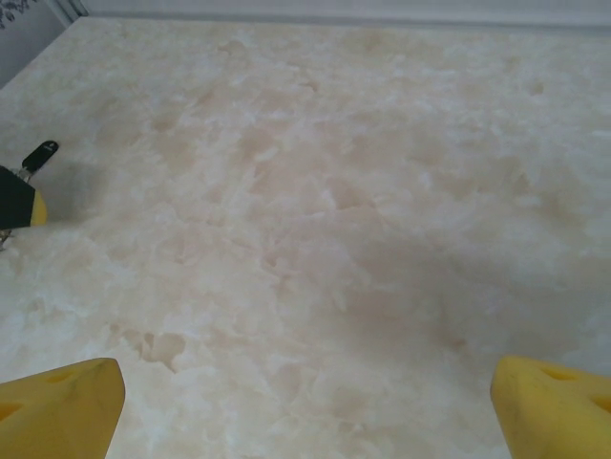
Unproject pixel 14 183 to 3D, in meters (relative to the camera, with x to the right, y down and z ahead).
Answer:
(-0.255, -0.044, 0.326)

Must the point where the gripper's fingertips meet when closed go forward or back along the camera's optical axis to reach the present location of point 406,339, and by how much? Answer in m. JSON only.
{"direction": "forward", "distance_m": 0.166}

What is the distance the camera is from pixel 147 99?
48.0 cm

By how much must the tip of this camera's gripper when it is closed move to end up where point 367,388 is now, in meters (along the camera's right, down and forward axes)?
(0.040, 0.068, 0.155)

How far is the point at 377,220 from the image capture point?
1.029ft

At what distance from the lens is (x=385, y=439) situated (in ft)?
0.759

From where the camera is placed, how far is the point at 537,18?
40.0 centimetres

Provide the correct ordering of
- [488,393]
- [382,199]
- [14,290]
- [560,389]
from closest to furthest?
[560,389] < [488,393] < [382,199] < [14,290]

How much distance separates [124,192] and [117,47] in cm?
31.5

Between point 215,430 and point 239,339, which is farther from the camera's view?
point 239,339

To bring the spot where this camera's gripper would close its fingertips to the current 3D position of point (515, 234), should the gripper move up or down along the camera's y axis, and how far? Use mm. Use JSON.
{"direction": "up", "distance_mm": 34}

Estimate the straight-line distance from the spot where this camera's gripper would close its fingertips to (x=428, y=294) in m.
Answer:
0.200

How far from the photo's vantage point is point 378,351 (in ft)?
0.851

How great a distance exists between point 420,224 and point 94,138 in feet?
1.325

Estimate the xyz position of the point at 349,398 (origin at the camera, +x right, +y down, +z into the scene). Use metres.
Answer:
(0.029, 0.109, 0.248)

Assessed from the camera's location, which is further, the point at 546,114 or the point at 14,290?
the point at 14,290

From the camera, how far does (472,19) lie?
1.395ft

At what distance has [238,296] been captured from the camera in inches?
12.00

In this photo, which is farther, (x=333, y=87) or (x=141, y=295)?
(x=333, y=87)

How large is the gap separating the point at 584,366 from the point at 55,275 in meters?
0.435

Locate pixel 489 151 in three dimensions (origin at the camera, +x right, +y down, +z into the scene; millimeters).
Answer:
(160, -71, 326)

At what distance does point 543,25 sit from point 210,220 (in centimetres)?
40.7

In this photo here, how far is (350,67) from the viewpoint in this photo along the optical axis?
0.426 metres

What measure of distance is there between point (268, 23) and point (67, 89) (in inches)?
12.13

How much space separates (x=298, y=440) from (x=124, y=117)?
427mm

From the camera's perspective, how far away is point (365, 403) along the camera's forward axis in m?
0.244

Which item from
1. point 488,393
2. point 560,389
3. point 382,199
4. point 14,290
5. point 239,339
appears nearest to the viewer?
point 560,389
